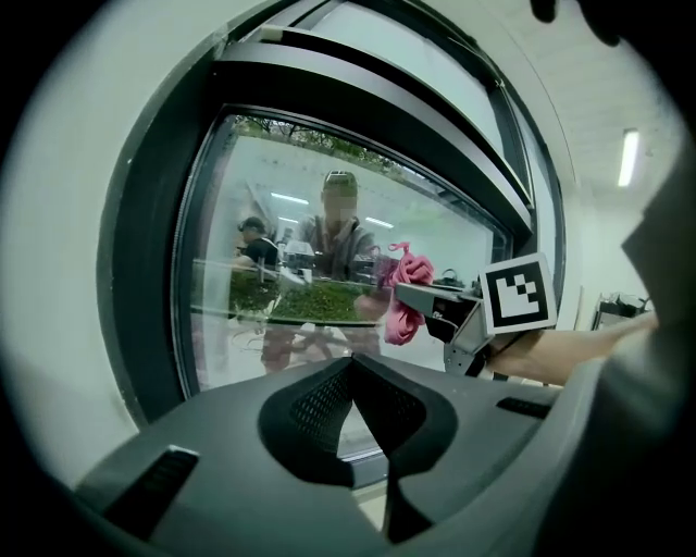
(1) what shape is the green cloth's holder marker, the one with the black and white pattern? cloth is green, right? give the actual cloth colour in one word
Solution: Pink
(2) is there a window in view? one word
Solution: Yes
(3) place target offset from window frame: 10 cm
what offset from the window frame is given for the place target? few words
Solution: 10 cm
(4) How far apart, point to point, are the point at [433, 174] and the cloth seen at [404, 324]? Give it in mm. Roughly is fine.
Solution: 304 mm
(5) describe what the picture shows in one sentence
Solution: A fisheye view from a gripper facing a dark-framed window, with another gripper on the right holding a pink cloth against the glass and people reflected in it.
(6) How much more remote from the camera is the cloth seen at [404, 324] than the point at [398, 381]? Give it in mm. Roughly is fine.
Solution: 154 mm
